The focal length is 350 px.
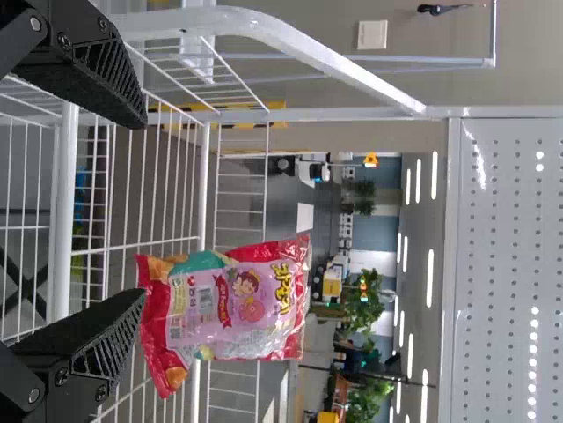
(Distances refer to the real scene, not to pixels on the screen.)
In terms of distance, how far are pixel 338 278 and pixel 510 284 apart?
8022 mm

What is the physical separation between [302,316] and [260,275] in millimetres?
103

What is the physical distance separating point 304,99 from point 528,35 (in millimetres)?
888

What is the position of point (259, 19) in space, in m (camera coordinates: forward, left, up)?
(0.251, 0.015, 0.137)

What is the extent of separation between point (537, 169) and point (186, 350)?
18.71 inches

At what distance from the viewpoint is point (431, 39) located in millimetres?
1395

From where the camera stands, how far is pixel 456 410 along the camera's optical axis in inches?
17.27

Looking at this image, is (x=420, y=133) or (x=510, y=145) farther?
(x=420, y=133)

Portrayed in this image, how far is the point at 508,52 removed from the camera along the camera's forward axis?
4.355 feet

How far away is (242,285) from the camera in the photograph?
0.413m

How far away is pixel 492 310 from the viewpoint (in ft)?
1.420

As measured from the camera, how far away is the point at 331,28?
1501 millimetres

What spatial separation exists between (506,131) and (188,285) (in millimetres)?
433

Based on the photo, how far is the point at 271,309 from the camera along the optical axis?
0.424 meters

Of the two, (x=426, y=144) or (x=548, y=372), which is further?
(x=426, y=144)

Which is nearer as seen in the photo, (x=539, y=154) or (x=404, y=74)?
(x=539, y=154)

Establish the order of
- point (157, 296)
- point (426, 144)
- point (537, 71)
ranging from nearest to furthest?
point (157, 296), point (537, 71), point (426, 144)

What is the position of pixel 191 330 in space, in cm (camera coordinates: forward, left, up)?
(37.9, 9.8, -13.4)

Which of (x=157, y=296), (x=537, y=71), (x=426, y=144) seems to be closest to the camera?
(x=157, y=296)

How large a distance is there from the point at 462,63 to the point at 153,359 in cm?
129.1

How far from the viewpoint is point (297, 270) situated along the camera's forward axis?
18.32 inches

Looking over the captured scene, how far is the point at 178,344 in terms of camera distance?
37.3 centimetres

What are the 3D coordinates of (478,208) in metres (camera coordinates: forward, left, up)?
(0.438, -0.252, 0.000)
